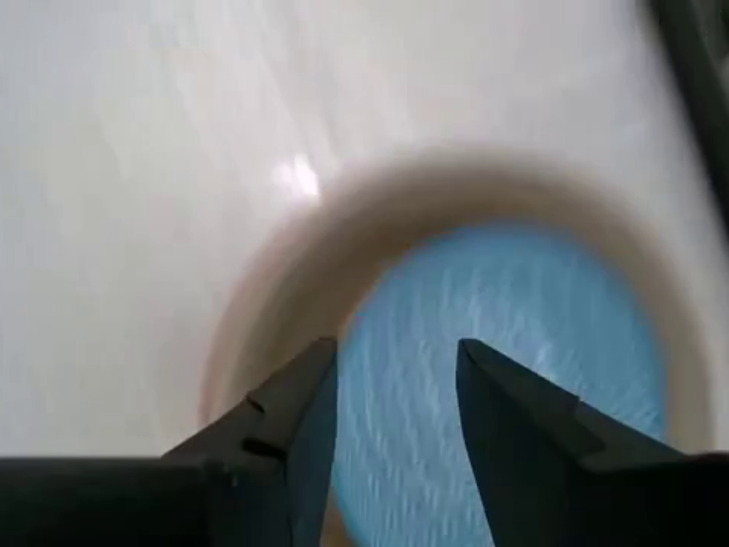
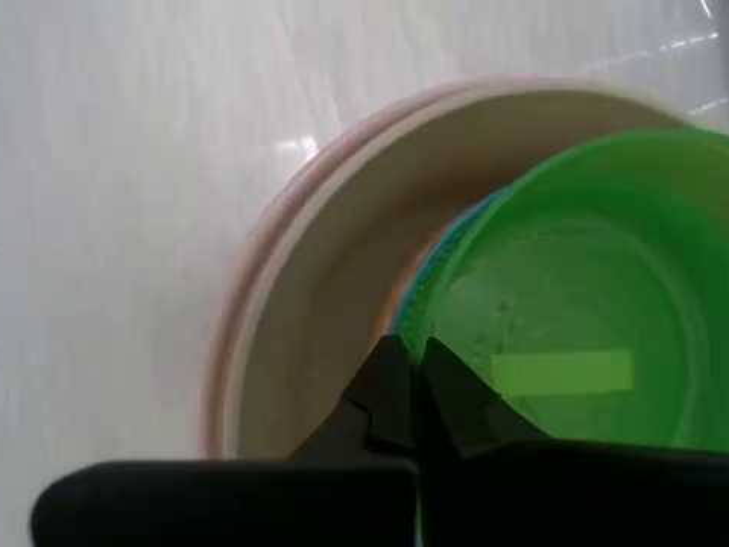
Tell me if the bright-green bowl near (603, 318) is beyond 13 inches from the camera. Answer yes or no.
no
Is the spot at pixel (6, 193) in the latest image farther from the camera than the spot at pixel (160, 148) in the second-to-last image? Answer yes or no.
no
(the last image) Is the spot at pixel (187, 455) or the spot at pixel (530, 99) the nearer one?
the spot at pixel (530, 99)
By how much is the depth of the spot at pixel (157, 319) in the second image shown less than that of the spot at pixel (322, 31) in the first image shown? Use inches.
2.1 inches
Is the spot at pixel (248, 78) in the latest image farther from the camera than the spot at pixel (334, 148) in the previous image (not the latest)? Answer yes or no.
no
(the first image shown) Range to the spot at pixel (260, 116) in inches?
~9.5 inches
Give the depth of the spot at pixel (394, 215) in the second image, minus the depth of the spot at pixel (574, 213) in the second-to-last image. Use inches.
-4.7 inches
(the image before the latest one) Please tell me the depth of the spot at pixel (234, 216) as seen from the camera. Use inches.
~9.2 inches
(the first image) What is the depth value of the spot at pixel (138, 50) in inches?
~9.1 inches
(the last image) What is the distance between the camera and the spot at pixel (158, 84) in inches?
~7.9 inches
